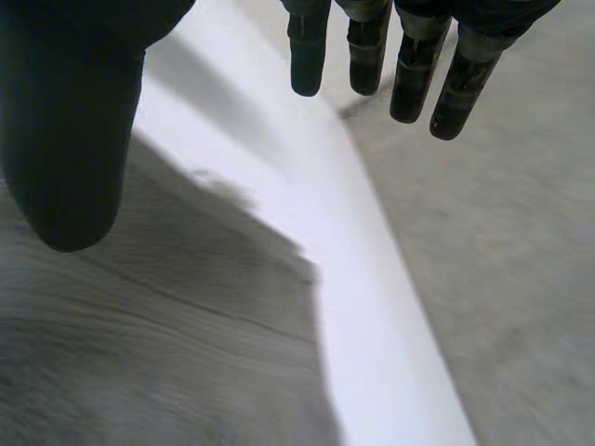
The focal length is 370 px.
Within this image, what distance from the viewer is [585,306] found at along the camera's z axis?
1.646ft

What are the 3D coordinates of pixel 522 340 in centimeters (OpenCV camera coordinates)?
(33.5, 17.7, 53.1)

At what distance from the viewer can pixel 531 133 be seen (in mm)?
623

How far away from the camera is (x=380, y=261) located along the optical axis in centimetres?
61.3

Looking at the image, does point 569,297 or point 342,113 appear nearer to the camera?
point 569,297

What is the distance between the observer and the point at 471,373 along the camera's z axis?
556 mm

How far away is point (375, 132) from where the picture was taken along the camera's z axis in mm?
830

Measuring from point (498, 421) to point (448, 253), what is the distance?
0.26 metres

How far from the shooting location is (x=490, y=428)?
518 millimetres

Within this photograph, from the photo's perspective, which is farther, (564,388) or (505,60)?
(505,60)

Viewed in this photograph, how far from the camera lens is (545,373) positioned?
0.50 meters

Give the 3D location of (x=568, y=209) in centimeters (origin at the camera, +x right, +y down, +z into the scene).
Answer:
(41.8, -1.6, 55.2)

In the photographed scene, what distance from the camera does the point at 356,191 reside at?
706 mm

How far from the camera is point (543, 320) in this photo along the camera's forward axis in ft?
1.72

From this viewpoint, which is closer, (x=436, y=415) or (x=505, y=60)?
(x=436, y=415)

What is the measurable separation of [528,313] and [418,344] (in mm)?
167

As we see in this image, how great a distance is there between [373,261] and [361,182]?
0.21 meters

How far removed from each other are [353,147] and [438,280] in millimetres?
346

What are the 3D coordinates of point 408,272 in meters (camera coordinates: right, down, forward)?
(0.209, 0.096, 0.668)

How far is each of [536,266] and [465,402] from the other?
0.23 meters

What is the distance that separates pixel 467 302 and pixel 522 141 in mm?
294
